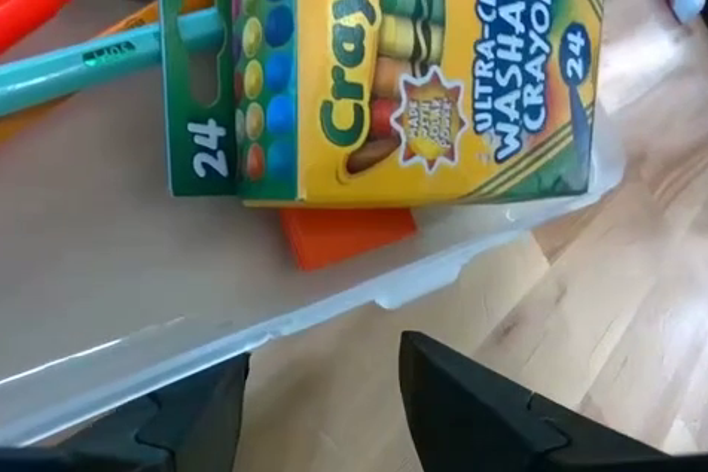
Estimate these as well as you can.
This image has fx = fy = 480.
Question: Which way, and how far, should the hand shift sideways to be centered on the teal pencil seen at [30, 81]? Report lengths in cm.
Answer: 5.8 cm to the left.

